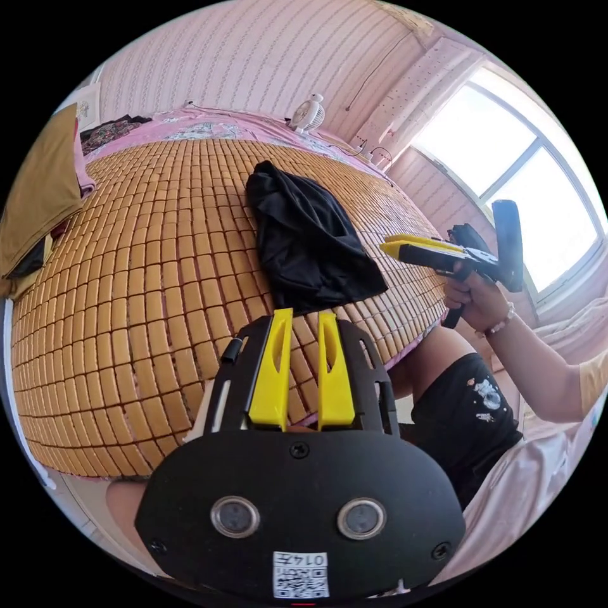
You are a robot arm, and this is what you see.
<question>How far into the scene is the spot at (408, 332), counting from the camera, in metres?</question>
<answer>~0.368 metres</answer>
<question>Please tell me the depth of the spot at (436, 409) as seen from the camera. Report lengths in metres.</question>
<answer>~0.300 metres</answer>
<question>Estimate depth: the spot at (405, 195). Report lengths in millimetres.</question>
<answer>~1108 millimetres</answer>
